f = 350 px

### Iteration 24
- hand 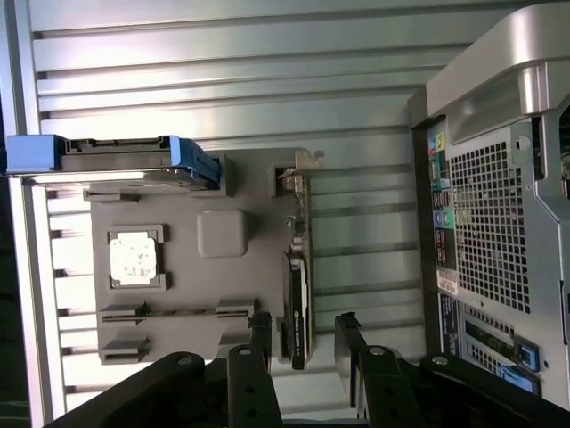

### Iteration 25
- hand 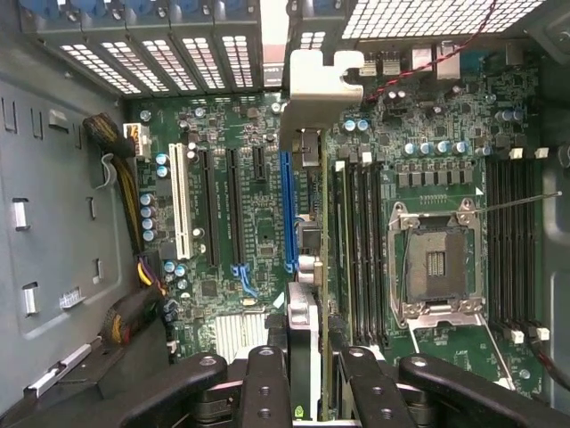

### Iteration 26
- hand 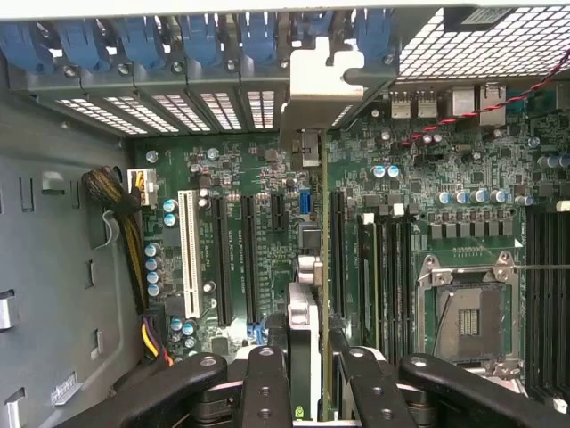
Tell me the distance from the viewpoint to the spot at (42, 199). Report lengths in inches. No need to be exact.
6
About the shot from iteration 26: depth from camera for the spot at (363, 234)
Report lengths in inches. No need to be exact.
9
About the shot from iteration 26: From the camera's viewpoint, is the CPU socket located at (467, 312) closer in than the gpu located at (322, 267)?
No.
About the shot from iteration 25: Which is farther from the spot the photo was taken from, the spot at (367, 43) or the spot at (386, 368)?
spot at (367, 43)
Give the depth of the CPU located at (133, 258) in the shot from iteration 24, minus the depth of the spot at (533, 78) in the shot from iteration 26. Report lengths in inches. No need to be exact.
5
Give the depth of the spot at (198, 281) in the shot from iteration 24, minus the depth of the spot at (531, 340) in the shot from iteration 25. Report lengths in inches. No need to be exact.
3
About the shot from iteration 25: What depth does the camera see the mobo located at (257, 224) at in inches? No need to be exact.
11
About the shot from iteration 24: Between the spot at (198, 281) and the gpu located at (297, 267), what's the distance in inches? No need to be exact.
5
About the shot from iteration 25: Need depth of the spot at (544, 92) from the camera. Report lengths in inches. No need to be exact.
11
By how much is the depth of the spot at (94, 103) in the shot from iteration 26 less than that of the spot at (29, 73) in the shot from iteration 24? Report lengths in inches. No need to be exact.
8
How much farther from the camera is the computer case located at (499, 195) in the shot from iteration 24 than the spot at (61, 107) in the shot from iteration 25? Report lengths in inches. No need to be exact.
2
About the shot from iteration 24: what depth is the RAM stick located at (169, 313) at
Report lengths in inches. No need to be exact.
13
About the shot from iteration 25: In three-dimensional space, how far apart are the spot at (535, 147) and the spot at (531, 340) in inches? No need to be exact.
6
